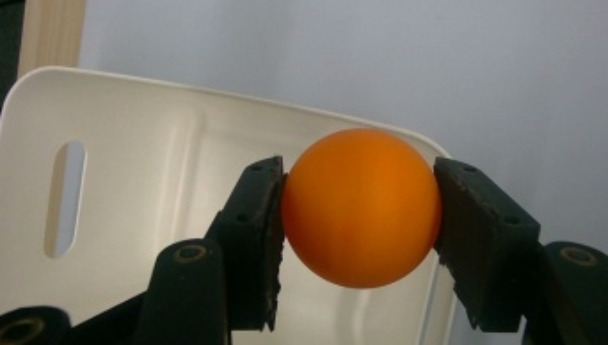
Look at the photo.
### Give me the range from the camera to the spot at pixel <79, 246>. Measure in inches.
11.9 inches

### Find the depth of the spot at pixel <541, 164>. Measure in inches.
11.4 inches

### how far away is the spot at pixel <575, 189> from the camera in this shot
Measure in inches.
11.2 inches

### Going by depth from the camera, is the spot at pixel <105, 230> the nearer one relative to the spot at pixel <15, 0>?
yes

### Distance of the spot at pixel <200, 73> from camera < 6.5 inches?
no

